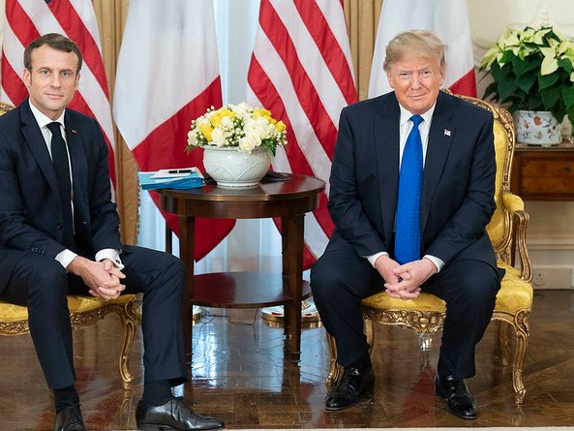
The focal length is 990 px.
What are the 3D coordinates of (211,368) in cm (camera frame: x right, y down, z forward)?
(-32, 65, 415)

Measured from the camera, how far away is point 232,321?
497 cm

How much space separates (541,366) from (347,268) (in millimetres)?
1146

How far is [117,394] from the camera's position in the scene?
12.5 feet

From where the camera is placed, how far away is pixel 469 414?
11.7ft

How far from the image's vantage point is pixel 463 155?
145 inches

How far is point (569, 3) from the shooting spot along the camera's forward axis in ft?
18.1

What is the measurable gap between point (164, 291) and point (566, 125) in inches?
117

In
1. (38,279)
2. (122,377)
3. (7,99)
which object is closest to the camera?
(38,279)

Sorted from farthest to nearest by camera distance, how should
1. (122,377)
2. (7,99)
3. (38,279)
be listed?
(7,99), (122,377), (38,279)

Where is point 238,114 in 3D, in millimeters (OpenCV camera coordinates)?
(-201, -417, 4081)

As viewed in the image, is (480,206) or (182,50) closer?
(480,206)

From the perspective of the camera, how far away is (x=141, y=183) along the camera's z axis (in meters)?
4.07

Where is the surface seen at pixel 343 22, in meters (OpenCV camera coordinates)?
(0.28, -0.95, 4.90)

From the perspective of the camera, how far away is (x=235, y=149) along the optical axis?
4054mm

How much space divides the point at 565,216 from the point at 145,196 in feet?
7.90

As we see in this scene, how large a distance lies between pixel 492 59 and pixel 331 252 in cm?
195

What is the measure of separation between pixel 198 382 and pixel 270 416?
0.49 metres

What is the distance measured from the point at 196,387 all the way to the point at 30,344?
102 cm

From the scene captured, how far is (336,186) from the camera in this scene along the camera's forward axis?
3.79m

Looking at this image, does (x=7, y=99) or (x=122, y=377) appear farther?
(x=7, y=99)

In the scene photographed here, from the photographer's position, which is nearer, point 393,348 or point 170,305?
point 170,305

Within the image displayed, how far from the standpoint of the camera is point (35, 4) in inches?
189
